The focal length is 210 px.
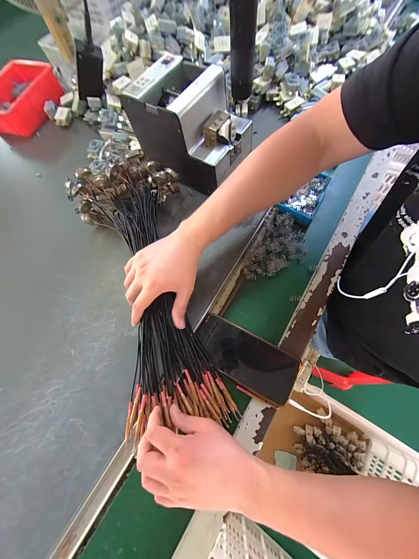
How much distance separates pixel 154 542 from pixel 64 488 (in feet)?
0.460

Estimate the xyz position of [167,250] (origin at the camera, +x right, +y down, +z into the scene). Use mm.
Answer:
(-58, -41, 300)

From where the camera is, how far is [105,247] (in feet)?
1.346

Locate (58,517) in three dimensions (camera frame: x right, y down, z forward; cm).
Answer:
(-19.1, 30.3, 27.4)

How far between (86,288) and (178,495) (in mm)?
328

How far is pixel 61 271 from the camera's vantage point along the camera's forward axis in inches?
16.15

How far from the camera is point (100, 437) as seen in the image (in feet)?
0.981

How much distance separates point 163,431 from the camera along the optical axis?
0.820ft

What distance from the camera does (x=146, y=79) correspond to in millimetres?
334

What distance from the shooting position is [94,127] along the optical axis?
52.9cm

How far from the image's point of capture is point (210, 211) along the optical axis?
0.962 feet

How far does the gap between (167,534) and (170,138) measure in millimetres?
578

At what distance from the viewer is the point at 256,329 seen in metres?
0.360

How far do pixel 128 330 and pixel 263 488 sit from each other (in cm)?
26.4

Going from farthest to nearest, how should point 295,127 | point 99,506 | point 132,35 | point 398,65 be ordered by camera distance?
point 132,35
point 99,506
point 295,127
point 398,65

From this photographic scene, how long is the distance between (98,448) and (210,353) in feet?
1.281

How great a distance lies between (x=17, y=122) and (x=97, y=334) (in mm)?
559

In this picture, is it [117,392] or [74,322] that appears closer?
[117,392]

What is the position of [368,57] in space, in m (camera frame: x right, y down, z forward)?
(0.379, -0.526, 0.499)

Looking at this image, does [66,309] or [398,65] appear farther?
[66,309]

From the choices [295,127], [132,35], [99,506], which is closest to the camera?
[295,127]

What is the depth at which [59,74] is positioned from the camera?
608mm

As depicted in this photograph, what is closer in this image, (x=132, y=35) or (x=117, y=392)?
(x=117, y=392)
